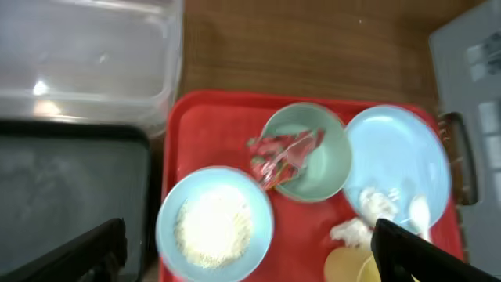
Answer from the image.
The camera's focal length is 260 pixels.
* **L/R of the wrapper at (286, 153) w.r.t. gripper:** right
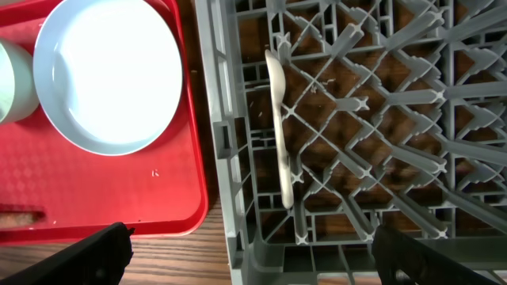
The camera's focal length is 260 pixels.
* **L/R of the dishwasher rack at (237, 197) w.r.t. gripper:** left
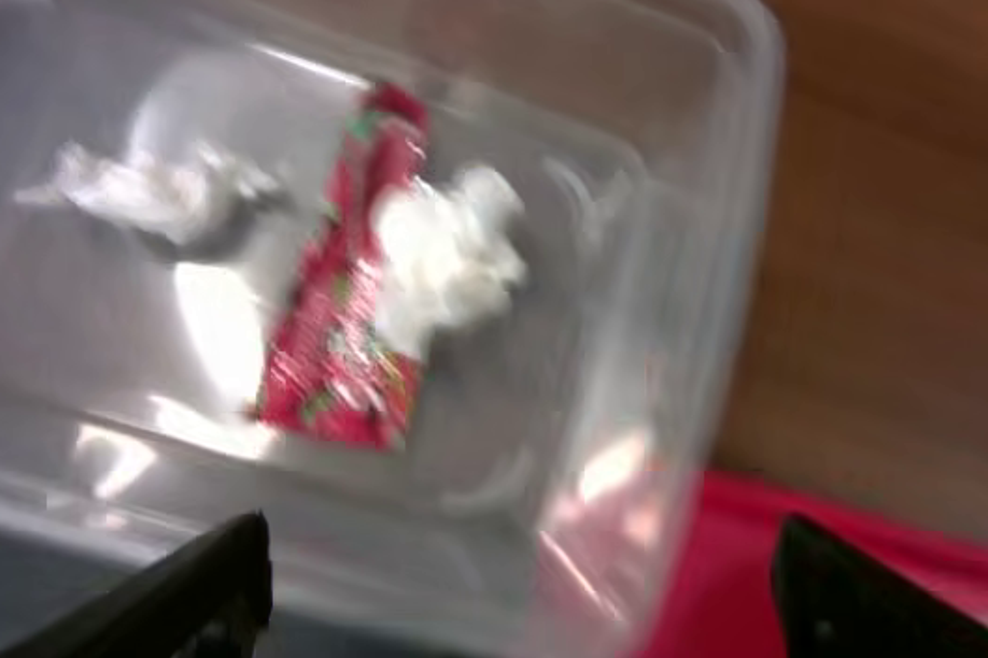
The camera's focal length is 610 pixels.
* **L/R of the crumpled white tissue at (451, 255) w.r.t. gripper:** left
